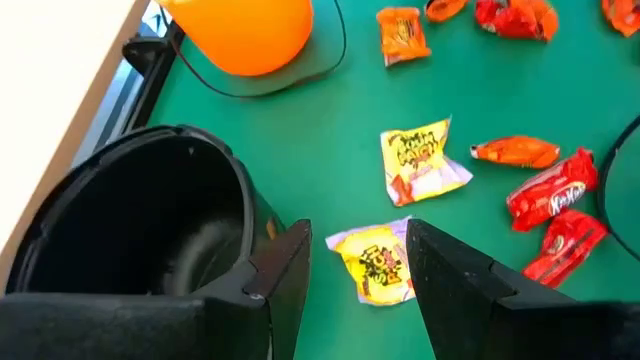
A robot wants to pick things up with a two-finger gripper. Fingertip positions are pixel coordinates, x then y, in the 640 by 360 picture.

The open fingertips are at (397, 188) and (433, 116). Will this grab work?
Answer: No

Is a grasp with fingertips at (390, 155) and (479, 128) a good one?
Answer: No

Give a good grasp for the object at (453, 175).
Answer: [[410, 127], [433, 209]]

